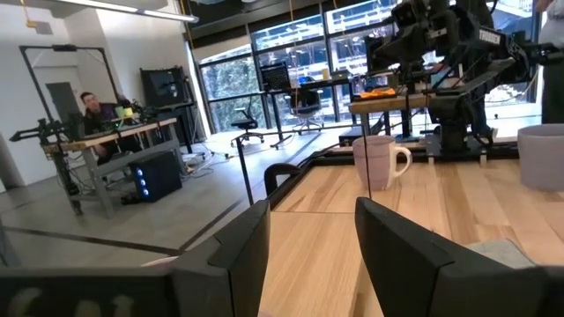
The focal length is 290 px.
Question: what is distance between the spot at (229, 233) and the spot at (164, 277)
Use centimetres.
Answer: 4.0 centimeters.

Question: Given the spot at (401, 254) and the spot at (164, 277), return the one closer to the camera.
Answer: The spot at (164, 277).

Question: Which of the two, the spot at (229, 233) or the spot at (143, 176), is further from the camera?
Answer: The spot at (143, 176).

Question: Depth to the spot at (115, 305), please. Use centimetres.
Answer: 3.6 centimeters.

Question: Would you say the spot at (470, 140) sits under 30 centimeters away from the camera? Answer yes or no.
Answer: No.

Question: Estimate the real-world distance between the spot at (401, 254) and the spot at (115, 305). Use centimetres.
Answer: 6.2 centimeters.

Question: What's the as-the-crow-flies distance from the spot at (143, 176) to the spot at (470, 140) (centimetres)?
Answer: 269.6 centimeters.

Question: Estimate how far from the lens the spot at (429, 278) is. Use centimetres.
Answer: 6.0 centimeters.

